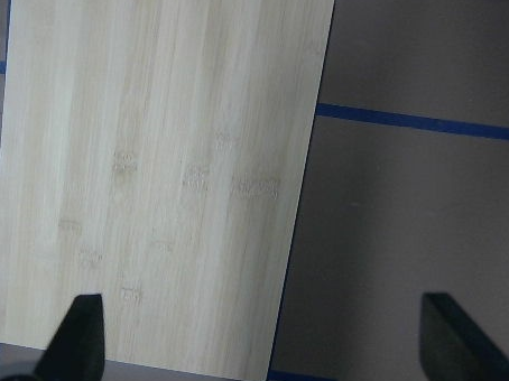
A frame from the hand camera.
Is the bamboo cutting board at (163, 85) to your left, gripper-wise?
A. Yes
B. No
A. Yes

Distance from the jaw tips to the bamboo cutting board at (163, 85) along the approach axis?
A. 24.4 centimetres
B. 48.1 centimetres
A. 24.4 centimetres

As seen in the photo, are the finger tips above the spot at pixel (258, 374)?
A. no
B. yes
B. yes

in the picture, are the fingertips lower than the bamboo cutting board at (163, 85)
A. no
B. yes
B. yes

